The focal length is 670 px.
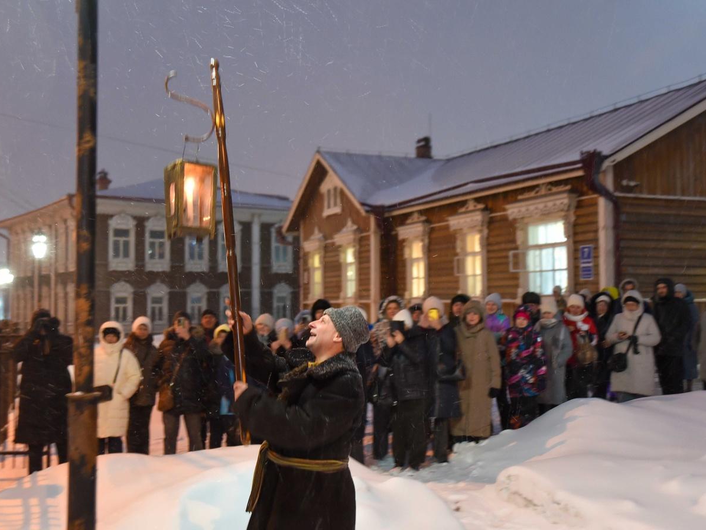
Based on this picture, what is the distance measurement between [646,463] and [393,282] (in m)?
14.9

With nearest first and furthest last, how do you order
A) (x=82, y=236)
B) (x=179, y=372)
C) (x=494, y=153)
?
(x=82, y=236) → (x=179, y=372) → (x=494, y=153)

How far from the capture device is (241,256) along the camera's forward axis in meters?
37.4

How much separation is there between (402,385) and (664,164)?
9.83m

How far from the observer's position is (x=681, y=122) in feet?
46.3

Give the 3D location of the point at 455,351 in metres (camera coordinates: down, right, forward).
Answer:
(1.01, 1.20, 7.80)

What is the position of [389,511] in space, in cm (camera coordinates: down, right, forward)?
(182, 27, 493)

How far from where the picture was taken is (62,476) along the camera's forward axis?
581cm

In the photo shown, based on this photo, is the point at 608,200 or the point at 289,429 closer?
the point at 289,429

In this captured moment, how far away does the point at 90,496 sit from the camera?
369cm

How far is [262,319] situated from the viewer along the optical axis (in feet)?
27.5

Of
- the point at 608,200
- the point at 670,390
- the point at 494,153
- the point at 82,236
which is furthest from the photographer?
the point at 494,153

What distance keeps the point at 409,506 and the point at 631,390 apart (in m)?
4.90

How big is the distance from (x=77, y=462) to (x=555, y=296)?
28.4 ft

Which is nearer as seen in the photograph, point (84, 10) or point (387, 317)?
point (84, 10)

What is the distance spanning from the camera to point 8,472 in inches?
304

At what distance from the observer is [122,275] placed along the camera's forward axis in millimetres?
34952

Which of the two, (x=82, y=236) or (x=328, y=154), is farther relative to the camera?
(x=328, y=154)

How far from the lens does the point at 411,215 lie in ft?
64.2

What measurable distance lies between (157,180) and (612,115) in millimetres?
27777

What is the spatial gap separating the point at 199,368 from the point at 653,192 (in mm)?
10713

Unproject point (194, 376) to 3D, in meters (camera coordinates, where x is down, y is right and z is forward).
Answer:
(1.25, -1.78, 7.47)

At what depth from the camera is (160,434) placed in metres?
10.00
